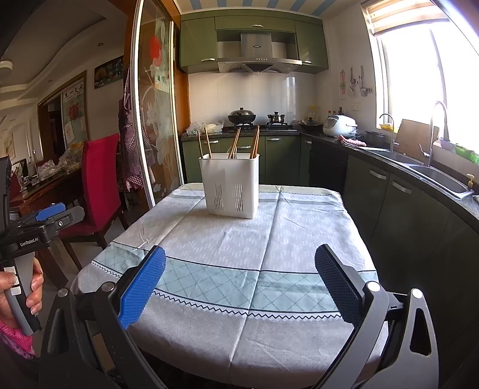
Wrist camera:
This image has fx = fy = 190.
Q1. How broad is the white slotted plastic utensil caddy in cm? No need to be exact.
A1. Best guess: 14 centimeters.

